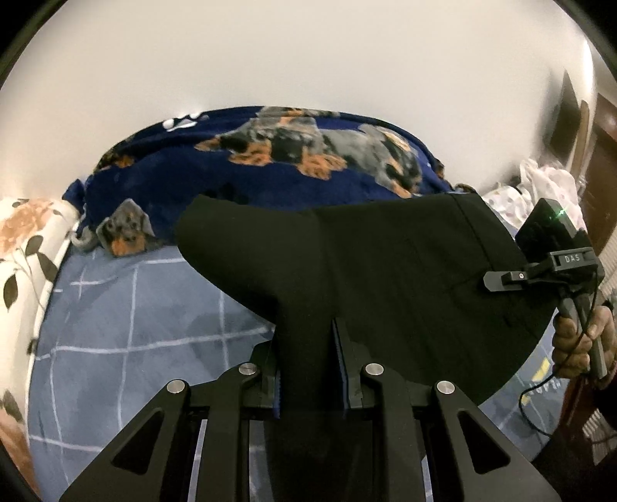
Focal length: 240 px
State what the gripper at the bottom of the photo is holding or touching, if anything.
A piece of black fabric
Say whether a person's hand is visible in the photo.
Yes, a person's hand is visible.
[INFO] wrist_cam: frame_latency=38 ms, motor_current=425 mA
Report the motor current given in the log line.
The motor current is 425 mA.
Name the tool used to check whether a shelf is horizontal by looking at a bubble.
A spirit level
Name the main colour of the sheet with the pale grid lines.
The sheet is mainly blue.
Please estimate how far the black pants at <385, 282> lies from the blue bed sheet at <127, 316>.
about 29.0 cm
